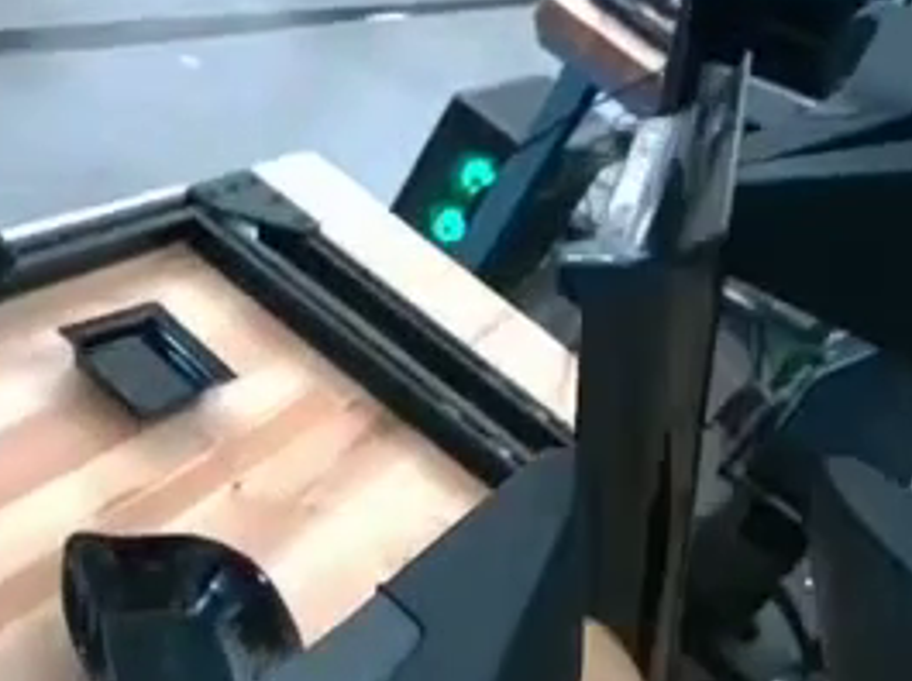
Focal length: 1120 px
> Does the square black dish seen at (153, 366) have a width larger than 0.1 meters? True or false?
False
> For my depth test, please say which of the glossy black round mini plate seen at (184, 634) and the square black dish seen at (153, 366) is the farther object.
The square black dish
